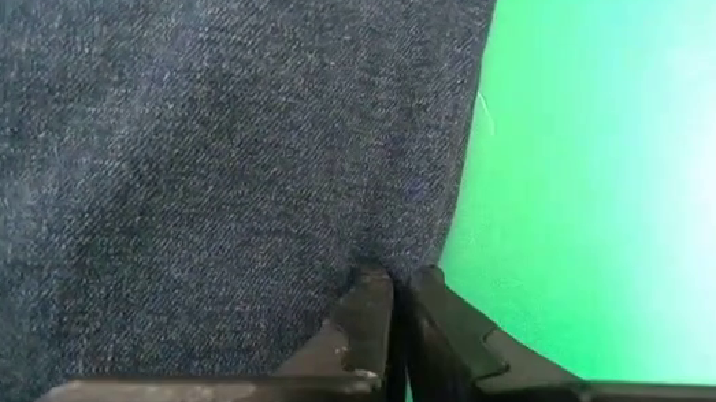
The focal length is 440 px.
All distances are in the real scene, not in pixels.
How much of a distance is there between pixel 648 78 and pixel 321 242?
0.313ft

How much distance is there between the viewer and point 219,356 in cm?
10.5

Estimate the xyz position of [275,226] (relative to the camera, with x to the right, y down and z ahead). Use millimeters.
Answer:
(-21, 6, 110)

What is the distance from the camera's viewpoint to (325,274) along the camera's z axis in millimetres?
111

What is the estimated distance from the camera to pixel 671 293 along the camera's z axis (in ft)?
0.36

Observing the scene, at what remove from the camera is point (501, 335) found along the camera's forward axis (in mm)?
70

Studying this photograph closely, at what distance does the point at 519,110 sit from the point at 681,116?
0.04 m

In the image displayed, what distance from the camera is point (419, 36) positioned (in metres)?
0.12

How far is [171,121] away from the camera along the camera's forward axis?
0.10 m

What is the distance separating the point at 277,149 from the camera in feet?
0.36

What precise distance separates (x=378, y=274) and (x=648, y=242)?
2.76 inches

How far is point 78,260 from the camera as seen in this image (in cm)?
10.0

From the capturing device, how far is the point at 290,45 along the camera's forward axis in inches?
4.39

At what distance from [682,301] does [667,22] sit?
0.238 ft

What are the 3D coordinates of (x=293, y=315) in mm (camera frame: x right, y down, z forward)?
(-16, 28, 109)

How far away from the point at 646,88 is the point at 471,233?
0.06 metres

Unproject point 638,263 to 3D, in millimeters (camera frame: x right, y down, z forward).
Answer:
(70, 16, 113)
